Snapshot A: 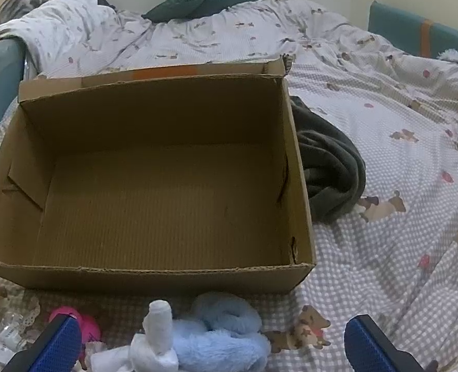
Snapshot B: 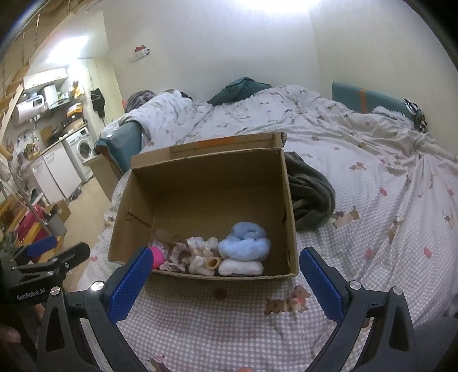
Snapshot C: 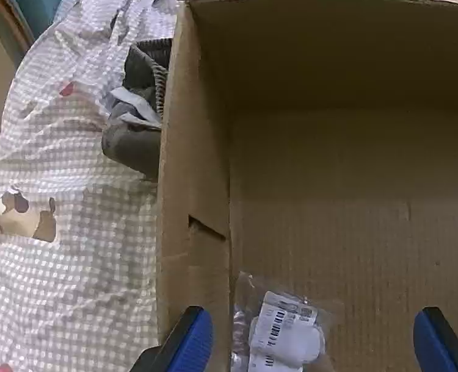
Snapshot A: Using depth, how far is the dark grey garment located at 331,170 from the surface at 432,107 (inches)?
Best guess: 19.4 in.
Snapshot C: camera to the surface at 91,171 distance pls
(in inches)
It's roughly 11.5 in from the lens.
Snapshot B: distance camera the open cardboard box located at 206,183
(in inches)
Roughly 13.8 in from the viewpoint.
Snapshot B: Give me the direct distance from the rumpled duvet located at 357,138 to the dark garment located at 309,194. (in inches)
Roughly 20.9 in in a straight line.
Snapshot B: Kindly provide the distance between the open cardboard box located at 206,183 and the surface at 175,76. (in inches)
63.9 in
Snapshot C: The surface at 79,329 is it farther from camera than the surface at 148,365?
yes
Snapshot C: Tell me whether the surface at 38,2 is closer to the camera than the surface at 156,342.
no
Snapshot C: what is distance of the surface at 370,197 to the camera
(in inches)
8.2 in from the camera.
